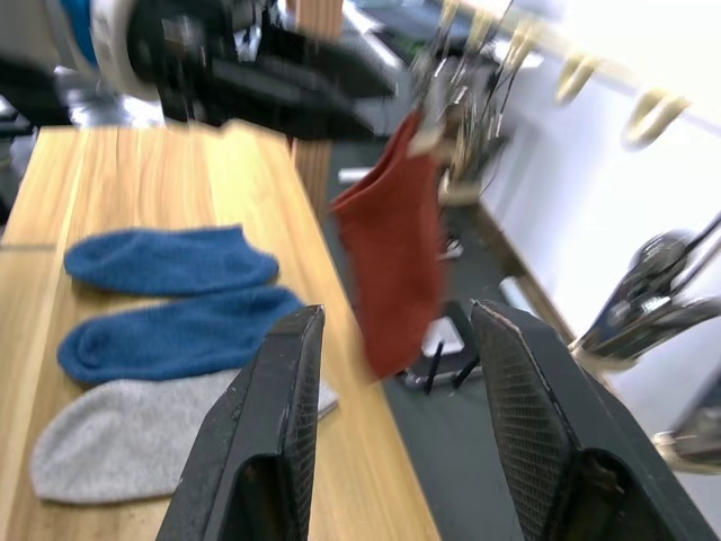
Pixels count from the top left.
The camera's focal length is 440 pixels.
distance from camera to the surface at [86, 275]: 37 cm
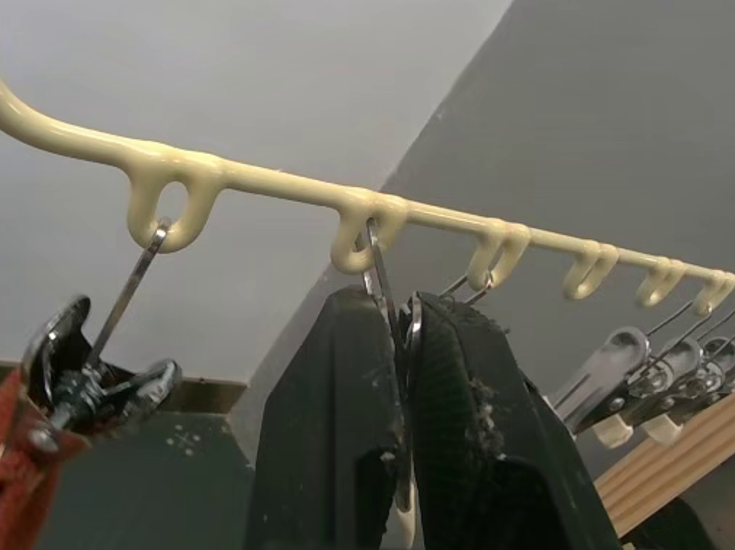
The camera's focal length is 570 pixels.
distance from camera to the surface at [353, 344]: 8 cm
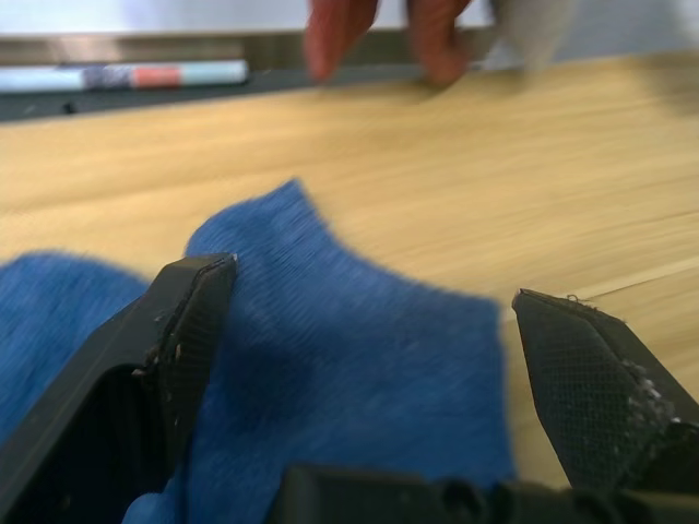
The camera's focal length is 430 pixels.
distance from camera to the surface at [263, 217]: 14 cm
